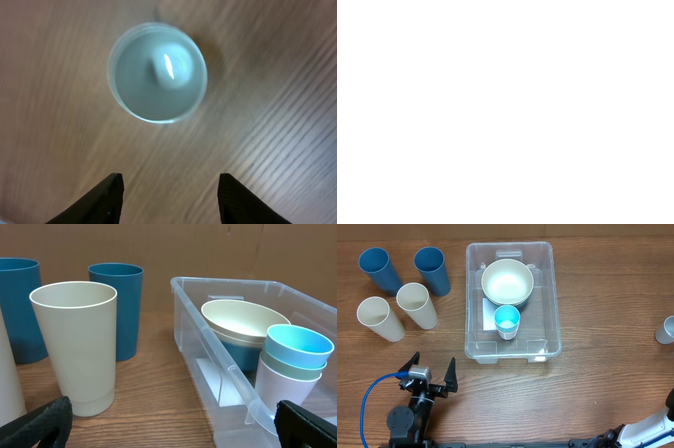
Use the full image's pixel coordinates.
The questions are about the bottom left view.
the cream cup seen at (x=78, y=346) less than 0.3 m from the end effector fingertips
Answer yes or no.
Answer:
yes
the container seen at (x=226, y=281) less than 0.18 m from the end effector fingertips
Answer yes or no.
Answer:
no
